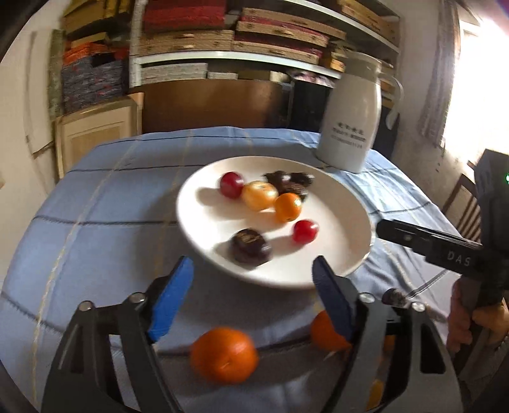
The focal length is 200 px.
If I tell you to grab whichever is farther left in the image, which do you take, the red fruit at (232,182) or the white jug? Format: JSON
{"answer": "the red fruit"}
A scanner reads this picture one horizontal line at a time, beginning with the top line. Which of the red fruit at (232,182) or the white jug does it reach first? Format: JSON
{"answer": "the white jug"}
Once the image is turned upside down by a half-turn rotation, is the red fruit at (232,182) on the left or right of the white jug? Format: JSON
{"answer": "right"}
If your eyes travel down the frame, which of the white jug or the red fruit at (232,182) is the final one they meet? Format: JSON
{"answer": "the red fruit"}
